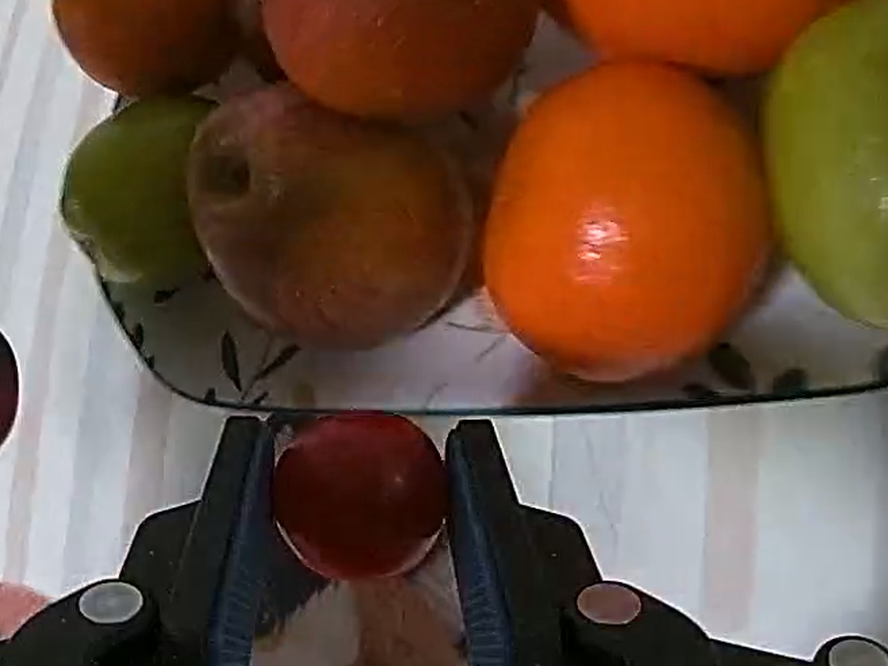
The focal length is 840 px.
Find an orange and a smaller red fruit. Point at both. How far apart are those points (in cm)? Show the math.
Orange: at (628, 211), depth ≈ 13.9 cm
Smaller red fruit: at (358, 486), depth ≈ 11.4 cm
Difference across the image ≈ 6.1 cm
Depth difference = 13.9 − 11.4 = 2.5 cm
Straight-line distance = √(difference across the image² + depth difference²) = √(6.1² + 2.5²) = 6.6 cm
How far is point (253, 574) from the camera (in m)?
0.09
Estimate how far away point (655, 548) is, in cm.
17.3
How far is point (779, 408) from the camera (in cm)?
16.9
